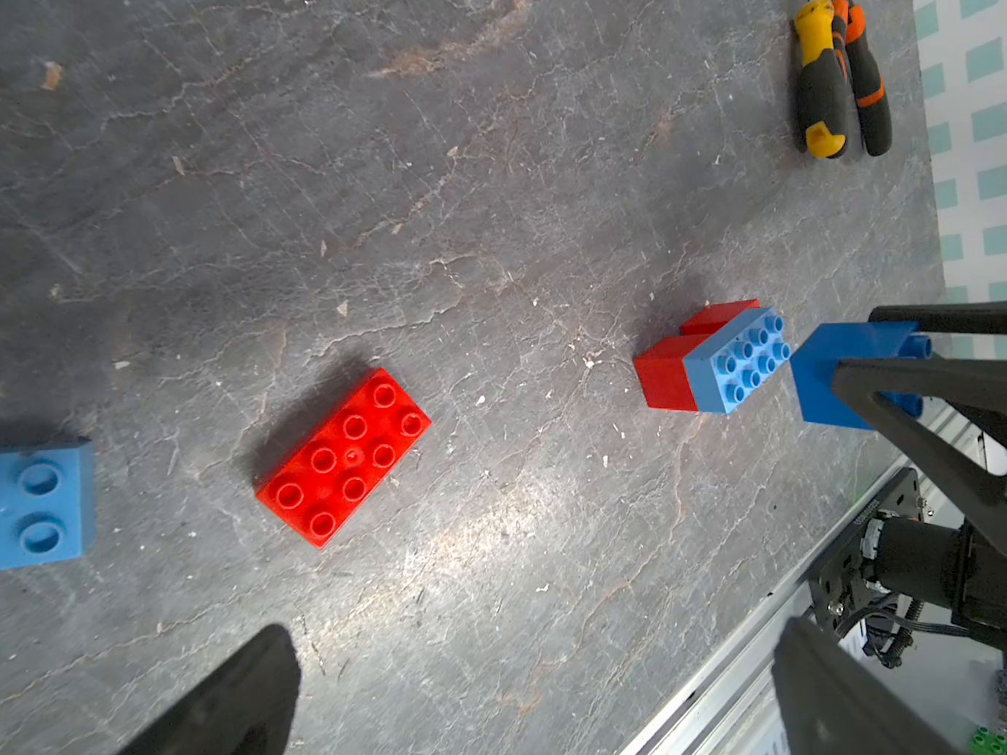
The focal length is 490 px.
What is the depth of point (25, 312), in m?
0.158
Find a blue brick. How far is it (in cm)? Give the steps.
Position in the image: (6, 499)
Endpoints: (4, 450), (14, 568)
Span in pixels = √((14 - 4)² + (568 - 450)²) = 118 px
Actual span ≈ 3.3 cm
Depth = focal length · actual span / span in pixels = 490 · 3.3 / 118 = 13.7 cm
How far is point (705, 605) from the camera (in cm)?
34.0
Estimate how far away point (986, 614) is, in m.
0.369
